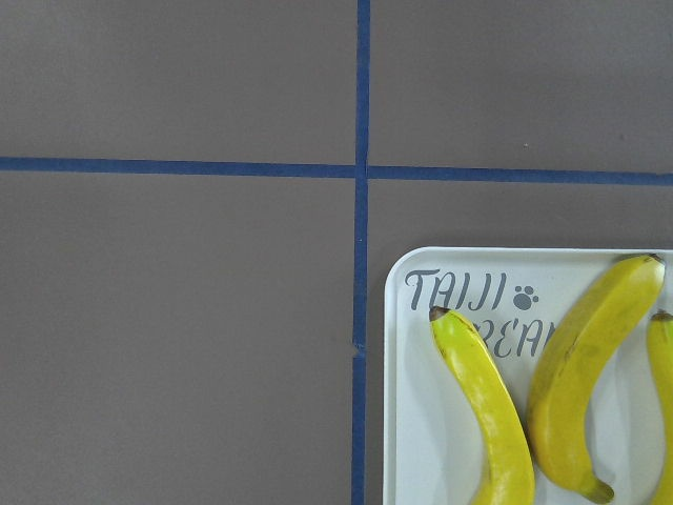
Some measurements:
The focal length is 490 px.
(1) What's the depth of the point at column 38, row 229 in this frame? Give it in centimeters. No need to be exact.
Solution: Around 36 cm.
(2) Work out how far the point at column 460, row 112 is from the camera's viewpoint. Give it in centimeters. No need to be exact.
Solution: The camera is 38 cm from the point at column 460, row 112.
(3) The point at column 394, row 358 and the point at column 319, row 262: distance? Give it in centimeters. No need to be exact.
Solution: It's about 9 cm.
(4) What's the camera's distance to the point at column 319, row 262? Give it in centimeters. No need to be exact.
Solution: Somewhere near 37 cm.
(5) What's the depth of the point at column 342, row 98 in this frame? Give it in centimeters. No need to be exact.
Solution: I'd say 37 cm.
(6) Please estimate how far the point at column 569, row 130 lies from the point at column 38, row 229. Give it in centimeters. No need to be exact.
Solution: About 41 cm.
